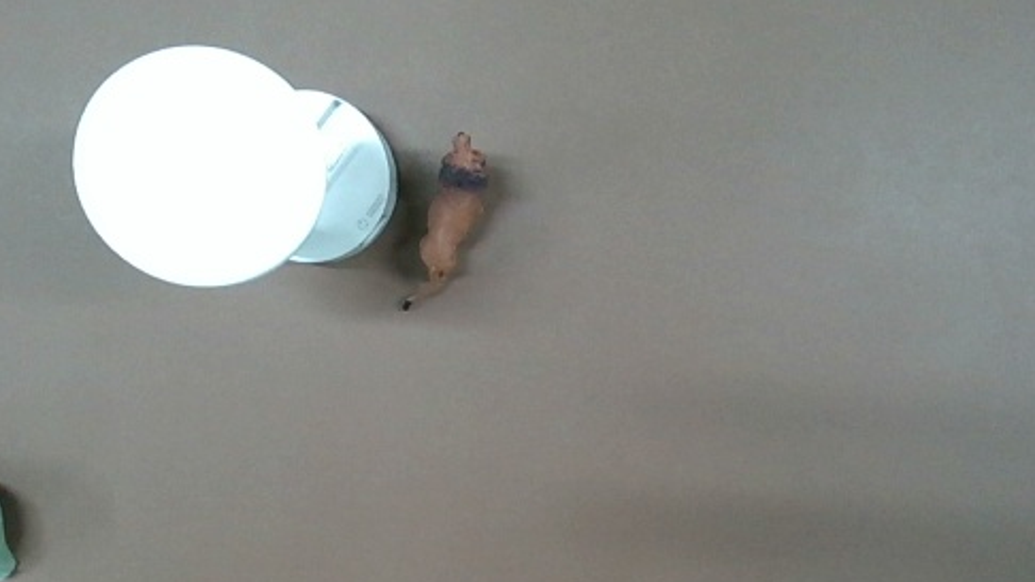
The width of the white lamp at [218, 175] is 111 mm.
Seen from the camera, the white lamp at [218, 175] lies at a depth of 394 mm.
